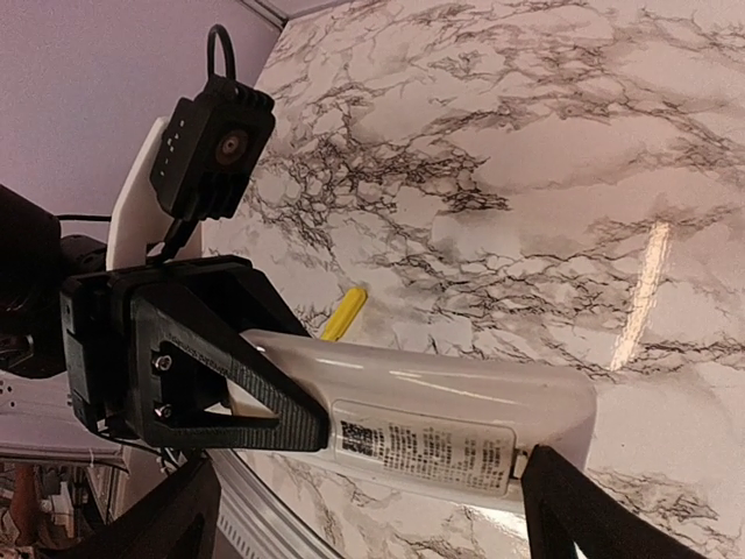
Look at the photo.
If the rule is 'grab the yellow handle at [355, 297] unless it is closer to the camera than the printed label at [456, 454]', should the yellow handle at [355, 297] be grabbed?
yes
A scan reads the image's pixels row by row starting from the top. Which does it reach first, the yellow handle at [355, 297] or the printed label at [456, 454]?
the yellow handle
